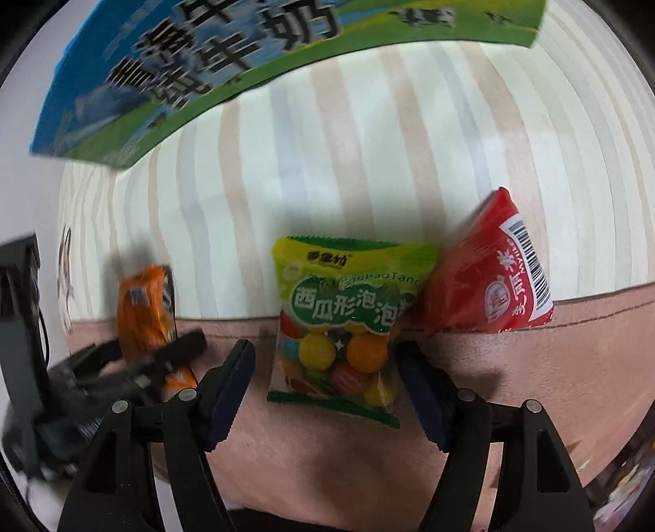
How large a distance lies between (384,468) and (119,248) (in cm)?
28.4

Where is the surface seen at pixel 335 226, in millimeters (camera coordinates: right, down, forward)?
(4, -24, 116)

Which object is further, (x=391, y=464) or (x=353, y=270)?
(x=391, y=464)

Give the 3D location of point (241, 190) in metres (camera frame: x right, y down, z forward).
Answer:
(-0.048, -0.049, 0.129)

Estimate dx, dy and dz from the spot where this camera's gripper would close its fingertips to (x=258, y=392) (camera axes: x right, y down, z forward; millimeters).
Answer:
(-45, 38, 18)

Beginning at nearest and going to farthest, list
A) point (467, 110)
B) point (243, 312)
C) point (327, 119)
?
point (467, 110) → point (327, 119) → point (243, 312)

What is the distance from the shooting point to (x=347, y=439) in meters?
0.133

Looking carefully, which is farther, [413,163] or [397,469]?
[397,469]

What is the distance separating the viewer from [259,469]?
6.34 inches

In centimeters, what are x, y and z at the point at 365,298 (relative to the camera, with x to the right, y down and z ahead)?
(1.5, 0.8, 9.8)

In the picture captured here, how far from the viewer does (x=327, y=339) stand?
0.328 feet

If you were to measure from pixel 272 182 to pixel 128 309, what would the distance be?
0.142m

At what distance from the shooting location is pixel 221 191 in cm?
13.3

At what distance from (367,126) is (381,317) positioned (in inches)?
3.52

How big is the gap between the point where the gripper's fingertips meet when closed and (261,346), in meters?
0.040

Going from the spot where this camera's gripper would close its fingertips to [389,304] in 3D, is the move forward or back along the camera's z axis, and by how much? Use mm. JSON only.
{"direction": "back", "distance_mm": 34}

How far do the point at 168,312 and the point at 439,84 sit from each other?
0.697 feet

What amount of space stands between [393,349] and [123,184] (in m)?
0.261

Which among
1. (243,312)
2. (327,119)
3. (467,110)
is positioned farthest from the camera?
(243,312)

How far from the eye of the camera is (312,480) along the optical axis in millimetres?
147

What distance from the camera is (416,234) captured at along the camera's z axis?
105 mm

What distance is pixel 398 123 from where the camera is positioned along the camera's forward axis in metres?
0.101

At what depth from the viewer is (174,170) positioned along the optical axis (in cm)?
14.5

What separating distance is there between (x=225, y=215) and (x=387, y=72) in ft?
0.395

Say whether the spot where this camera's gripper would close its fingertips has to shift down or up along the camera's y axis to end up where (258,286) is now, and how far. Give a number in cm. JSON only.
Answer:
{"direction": "up", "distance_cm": 3.2}

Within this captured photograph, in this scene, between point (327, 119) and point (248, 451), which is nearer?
point (327, 119)

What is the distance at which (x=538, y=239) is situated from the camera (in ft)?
0.277
